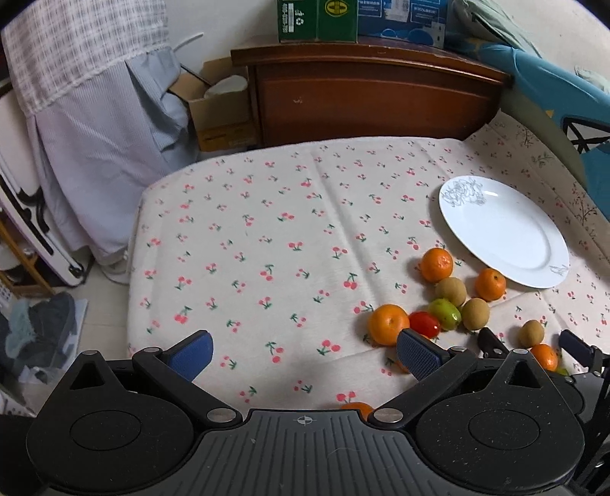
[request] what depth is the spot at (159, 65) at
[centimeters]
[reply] 41.8cm.
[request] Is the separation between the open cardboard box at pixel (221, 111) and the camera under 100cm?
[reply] Yes.
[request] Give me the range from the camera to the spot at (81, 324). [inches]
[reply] 22.3in.
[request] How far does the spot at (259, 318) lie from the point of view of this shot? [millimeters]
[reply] 232mm.
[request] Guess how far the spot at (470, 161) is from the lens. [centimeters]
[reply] 40.9cm.
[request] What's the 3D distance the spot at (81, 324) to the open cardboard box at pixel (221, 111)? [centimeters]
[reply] 63.4cm.
